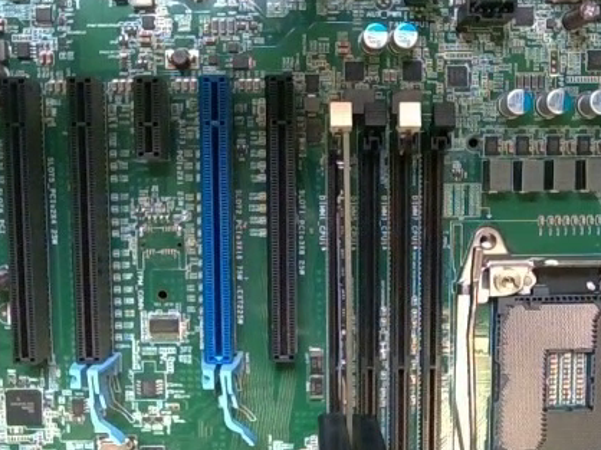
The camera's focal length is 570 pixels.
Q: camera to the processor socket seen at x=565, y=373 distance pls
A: 19.0 centimetres
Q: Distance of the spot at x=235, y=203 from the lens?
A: 18.6 centimetres
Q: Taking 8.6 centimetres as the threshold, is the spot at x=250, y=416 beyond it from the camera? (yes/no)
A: yes
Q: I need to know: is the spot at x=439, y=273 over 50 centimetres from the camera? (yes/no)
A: no
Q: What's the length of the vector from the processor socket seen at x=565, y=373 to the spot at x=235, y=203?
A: 12.5 centimetres
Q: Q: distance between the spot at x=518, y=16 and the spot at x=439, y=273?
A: 8.8 centimetres
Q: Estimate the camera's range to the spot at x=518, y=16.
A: 18.2 centimetres
